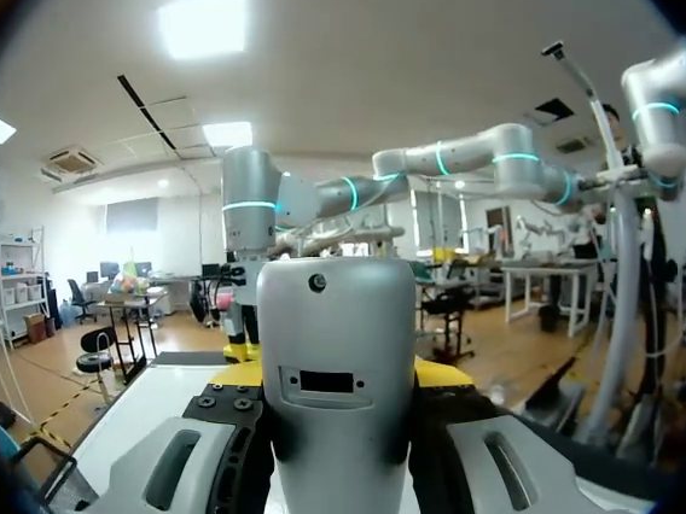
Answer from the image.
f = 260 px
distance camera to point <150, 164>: 10 feet
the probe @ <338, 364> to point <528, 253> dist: 12 feet
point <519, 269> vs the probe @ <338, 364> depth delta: 8 feet
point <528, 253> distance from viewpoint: 9 feet
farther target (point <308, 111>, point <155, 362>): point <308, 111>
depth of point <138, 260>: 13 feet
